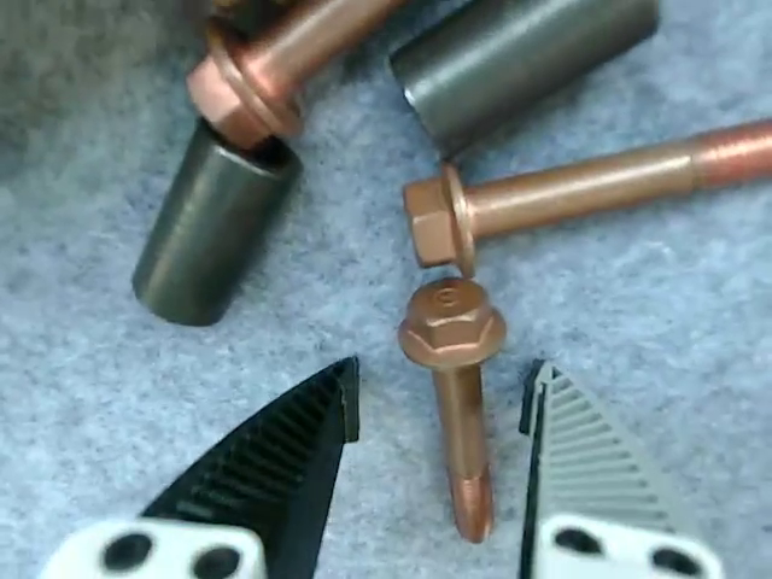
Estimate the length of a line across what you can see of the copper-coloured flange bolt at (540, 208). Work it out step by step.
Physical span: about 5.5 cm
Edges: (411, 227), (747, 180)
Span in the image = sqrt((747 - 411)^2 + (227 - 180)^2) = 339 px
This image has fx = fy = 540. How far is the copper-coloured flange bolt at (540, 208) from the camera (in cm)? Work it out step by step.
Depth = focal length * physical span / span in the image = 540 * 5.5 / 339 = 8.8 cm
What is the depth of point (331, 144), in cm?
9.4
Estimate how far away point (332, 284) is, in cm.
10.8
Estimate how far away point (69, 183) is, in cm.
9.9
